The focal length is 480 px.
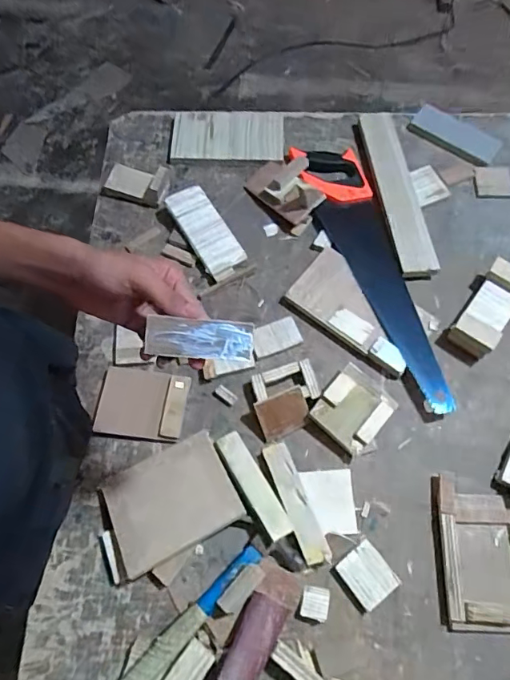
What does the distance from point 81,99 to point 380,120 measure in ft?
5.733

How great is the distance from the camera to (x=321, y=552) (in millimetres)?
619

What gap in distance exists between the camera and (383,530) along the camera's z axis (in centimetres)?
66.1

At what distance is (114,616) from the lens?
2.031 ft

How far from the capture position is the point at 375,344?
0.731 metres

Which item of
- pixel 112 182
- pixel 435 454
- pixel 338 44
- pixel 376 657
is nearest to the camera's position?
pixel 376 657

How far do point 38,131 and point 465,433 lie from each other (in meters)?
2.273

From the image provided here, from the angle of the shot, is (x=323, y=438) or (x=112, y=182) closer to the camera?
(x=323, y=438)

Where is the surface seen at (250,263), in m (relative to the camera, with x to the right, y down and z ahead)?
(-0.007, -0.131, 0.828)

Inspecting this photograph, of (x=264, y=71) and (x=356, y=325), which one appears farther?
(x=264, y=71)

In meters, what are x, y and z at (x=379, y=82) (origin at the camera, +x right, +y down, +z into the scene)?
(0.634, -1.313, 2.421)

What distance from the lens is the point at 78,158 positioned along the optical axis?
6.869ft

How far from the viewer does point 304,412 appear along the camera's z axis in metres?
0.687

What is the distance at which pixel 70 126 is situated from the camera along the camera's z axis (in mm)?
2179

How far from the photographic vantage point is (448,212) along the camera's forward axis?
87.2cm

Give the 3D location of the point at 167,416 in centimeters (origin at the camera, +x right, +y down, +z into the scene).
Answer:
(-12.6, 11.0, 70.1)

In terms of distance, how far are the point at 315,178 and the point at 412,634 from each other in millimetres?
714

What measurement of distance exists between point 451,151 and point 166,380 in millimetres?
700

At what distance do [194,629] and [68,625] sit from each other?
165mm

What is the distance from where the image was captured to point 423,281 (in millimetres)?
820

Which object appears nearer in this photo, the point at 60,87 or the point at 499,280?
the point at 499,280

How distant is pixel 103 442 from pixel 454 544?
496 mm

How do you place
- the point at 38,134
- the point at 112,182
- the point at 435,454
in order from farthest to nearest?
the point at 38,134
the point at 112,182
the point at 435,454
